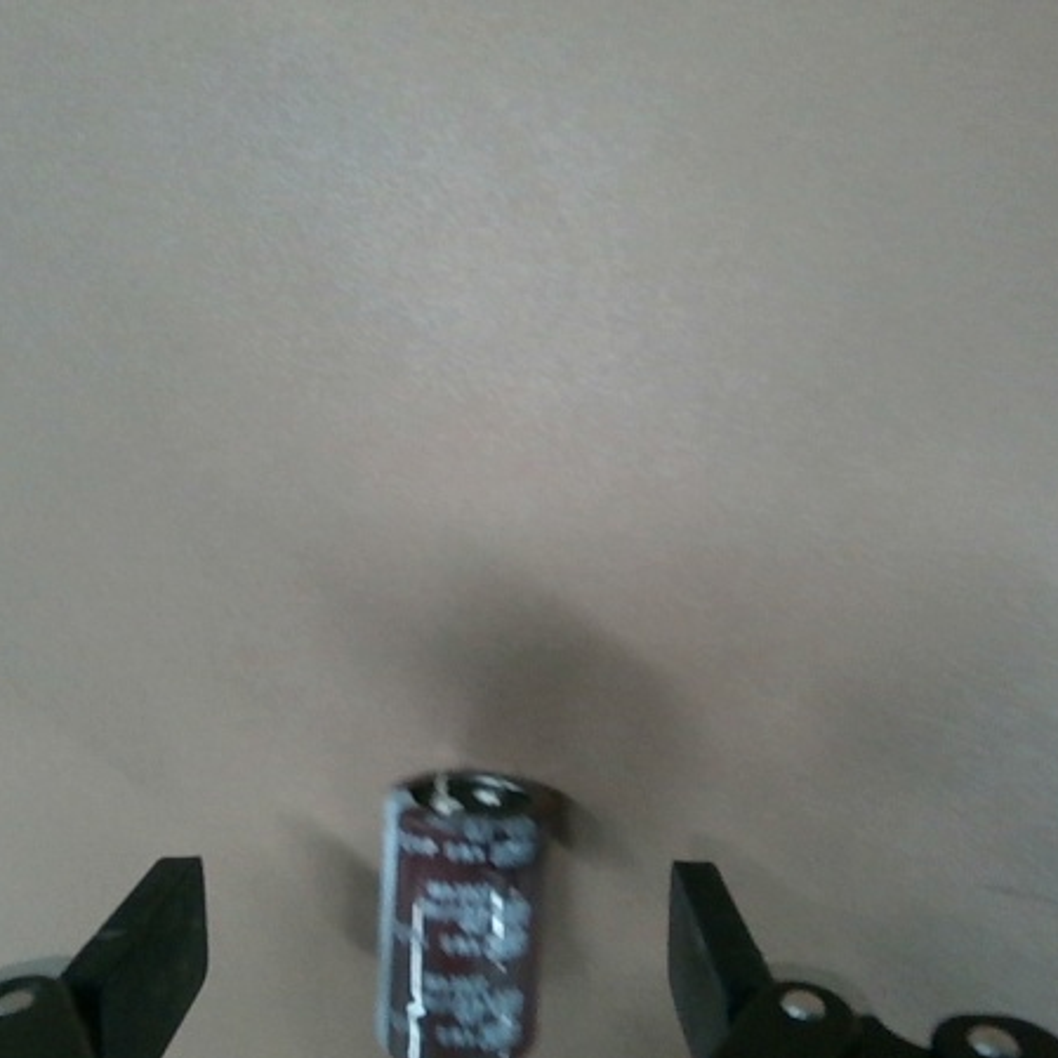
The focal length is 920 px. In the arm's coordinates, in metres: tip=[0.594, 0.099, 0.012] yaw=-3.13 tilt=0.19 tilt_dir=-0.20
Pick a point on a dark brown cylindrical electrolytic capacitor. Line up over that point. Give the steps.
Dark brown cylindrical electrolytic capacitor: pixel (467, 835)
Where the gripper would land: (435, 920)
Error right in the picture ≈ 0.008 m
Error up in the picture ≈ 0.020 m
Picture right, in the arm's axes = (cos(yaw), sin(yaw)) = (cos(-3.13), sin(-3.13)) = (-1.000, -0.012)
Picture up, in the arm's axes = (-sin(yaw), cos(yaw)) = (0.012, -1.000)
Move = error right · picture right + error up · picture up = 0.008 · (-1.000, -0.012) + 0.020 · (0.012, -1.000) = (-0.008, -0.020) m
Target = tip + move = (0.594, 0.099) + (-0.008, -0.020) = (0.586, 0.079) m
Distance to move = √((-0.008)² + (-0.020)²) = 0.022 m
Already lined up (within 0.02 m)? 0.022 ≥ 0.02, so no
